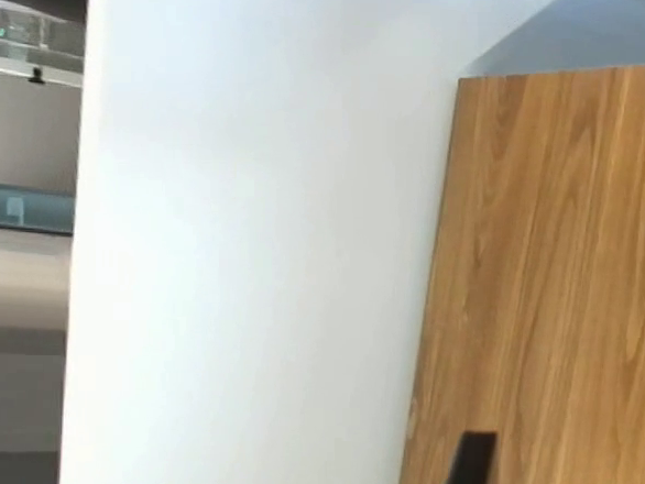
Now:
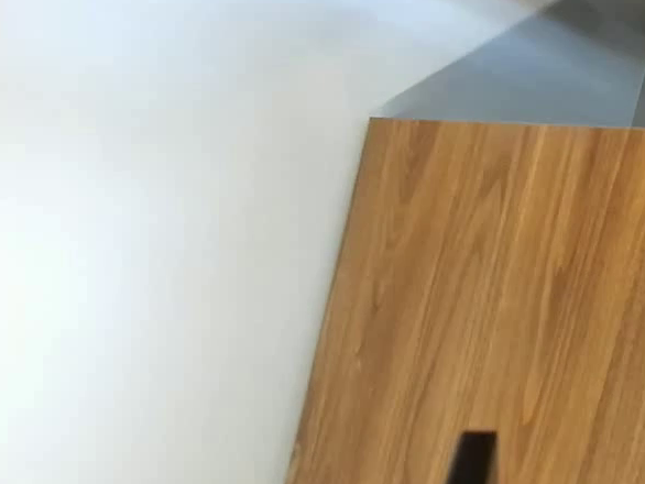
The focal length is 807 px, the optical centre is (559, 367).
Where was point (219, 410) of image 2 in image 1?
[341, 371]
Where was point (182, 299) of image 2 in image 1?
[300, 269]
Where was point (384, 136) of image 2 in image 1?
[474, 96]
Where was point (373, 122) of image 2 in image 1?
[462, 83]
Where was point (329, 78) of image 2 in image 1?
[418, 44]
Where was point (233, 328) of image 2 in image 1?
[348, 292]
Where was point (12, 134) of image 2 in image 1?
[142, 127]
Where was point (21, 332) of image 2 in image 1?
[165, 309]
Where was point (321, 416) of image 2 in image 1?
[435, 370]
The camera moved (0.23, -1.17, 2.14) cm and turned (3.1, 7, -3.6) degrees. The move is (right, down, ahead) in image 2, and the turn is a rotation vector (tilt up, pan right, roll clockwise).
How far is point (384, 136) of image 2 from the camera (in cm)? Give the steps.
In image 1: (474, 96)
Lens distortion: small
Corrected for the turn = (474, 96) rotated by (-3.1, -7, 3.6) degrees = (391, 131)
Disparity in x = 391 - 384 = 7 px, too small to triangulate
Depth ≈ 73.7 cm
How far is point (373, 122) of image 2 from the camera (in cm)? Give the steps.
In image 1: (462, 83)
Lens distortion: small
Corrected for the turn = (462, 83) rotated by (-3.1, -7, 3.6) degrees = (380, 117)
Disparity in x = 380 - 373 = 7 px, too small to triangulate
Depth ≈ 75.8 cm
